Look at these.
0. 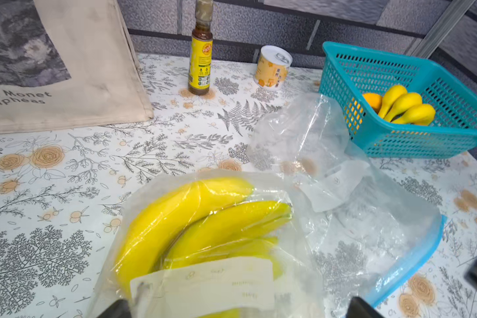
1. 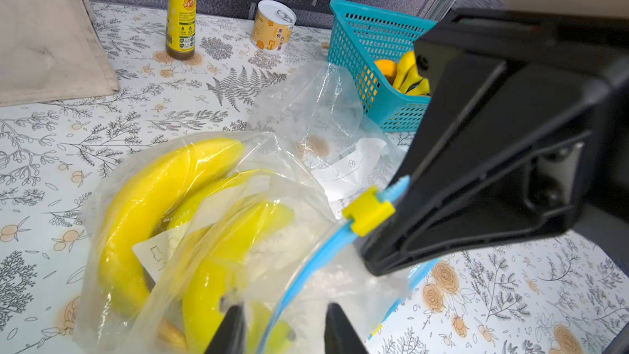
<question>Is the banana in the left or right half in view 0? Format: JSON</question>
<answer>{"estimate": "right"}</answer>
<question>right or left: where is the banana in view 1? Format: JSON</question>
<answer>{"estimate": "left"}</answer>
